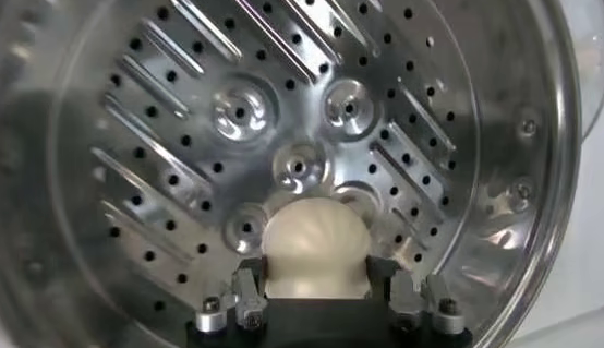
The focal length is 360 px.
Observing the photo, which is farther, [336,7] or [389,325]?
[336,7]

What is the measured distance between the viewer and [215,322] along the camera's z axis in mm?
139

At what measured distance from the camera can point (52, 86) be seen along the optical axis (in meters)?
0.17

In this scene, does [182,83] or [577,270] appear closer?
[182,83]

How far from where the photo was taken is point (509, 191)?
0.24 meters

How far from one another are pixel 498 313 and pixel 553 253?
0.153 feet

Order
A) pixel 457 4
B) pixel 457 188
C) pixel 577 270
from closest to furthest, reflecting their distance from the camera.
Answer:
pixel 457 4 < pixel 457 188 < pixel 577 270

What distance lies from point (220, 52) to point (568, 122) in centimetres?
19.9

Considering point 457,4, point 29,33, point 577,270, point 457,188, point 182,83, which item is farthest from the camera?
point 577,270

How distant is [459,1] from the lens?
22.2 cm

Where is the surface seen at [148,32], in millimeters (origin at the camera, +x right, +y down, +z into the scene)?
(-82, -76, 191)

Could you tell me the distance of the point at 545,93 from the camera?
204 millimetres

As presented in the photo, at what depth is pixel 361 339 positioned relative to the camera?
0.14m

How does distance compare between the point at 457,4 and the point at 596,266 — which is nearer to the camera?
the point at 457,4

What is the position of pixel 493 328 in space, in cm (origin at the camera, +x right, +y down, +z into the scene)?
(11.1, 9.0, 20.4)

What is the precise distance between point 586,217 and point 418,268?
410mm

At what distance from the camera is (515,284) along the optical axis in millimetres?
209

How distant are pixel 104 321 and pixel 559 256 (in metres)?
0.58

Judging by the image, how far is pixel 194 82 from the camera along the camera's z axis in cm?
20.2

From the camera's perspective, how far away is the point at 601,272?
544 mm

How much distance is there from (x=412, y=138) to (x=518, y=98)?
0.07 m

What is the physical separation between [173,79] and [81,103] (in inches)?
1.88

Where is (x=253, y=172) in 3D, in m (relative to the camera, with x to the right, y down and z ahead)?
(-0.030, -0.001, 0.219)
